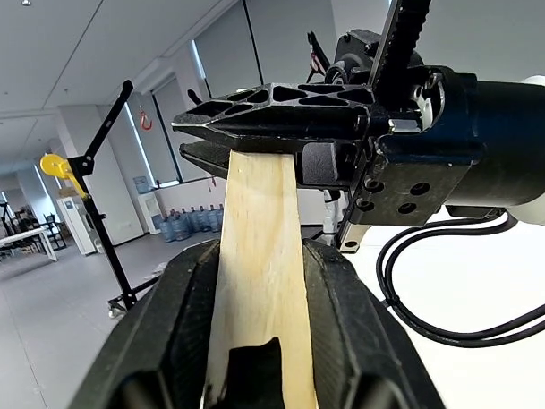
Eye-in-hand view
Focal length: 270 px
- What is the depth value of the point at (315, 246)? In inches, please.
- Close to 3.3 in.
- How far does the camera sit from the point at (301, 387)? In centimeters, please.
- 6.5 cm, roughly.
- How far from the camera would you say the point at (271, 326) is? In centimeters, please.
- Maybe 7.3 cm.
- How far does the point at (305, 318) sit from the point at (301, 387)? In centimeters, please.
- Estimated: 1.7 cm.
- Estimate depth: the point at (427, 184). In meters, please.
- About 0.108 m.
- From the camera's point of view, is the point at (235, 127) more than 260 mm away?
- No
